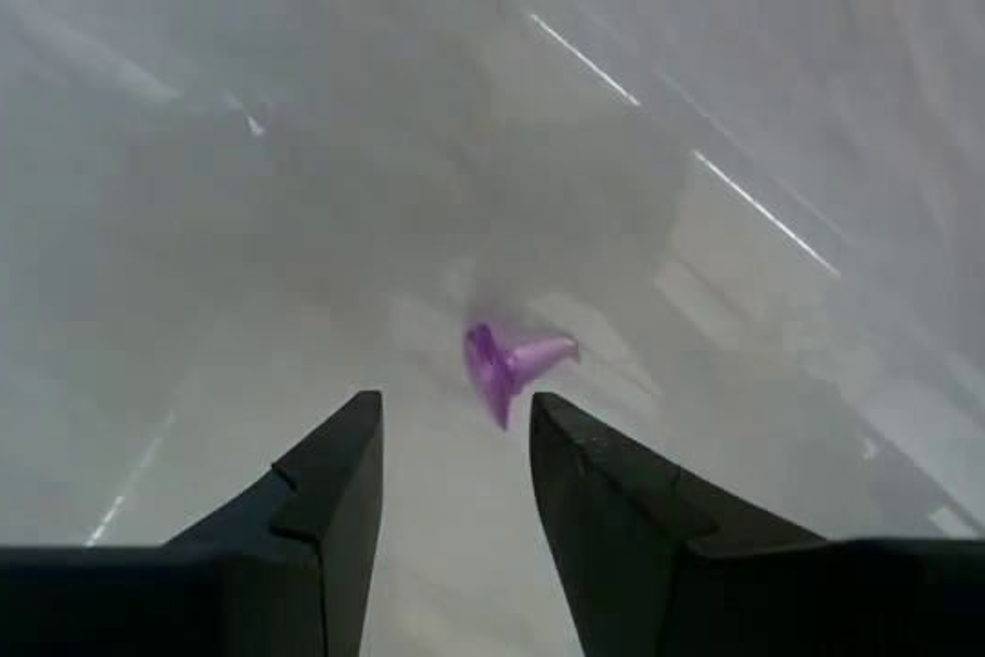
For the TCP to aim directly at the small purple trinket at pixel (x=509, y=362), the required in-plane correction is 1cm right and 1cm up.
The small purple trinket at pixel (x=509, y=362) is at a depth of 12cm.
